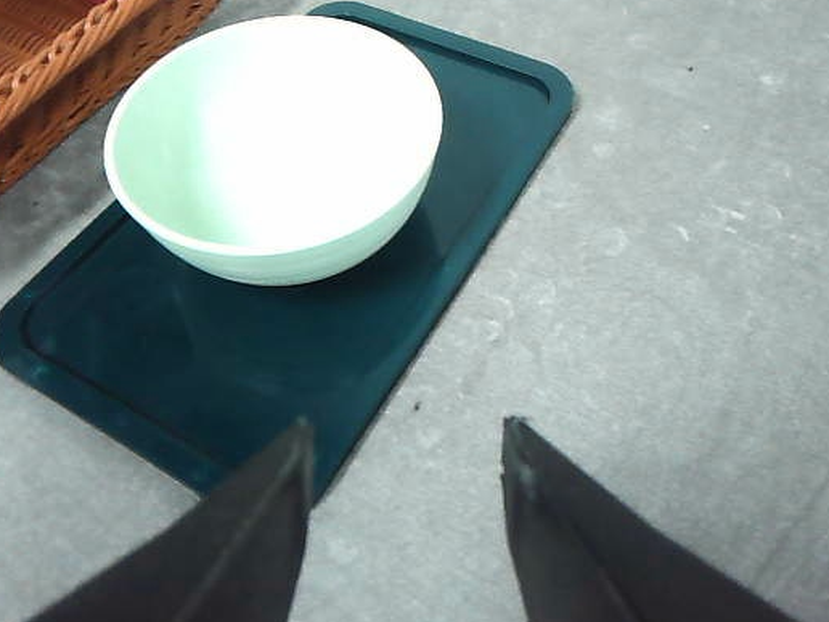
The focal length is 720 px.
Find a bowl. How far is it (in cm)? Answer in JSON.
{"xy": [270, 150], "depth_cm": 33.9}
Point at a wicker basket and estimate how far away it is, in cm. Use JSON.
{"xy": [45, 58], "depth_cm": 32.0}
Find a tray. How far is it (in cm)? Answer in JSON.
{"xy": [191, 367], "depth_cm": 29.6}
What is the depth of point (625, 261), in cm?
32.0
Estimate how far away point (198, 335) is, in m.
0.305
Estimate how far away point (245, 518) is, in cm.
9.0
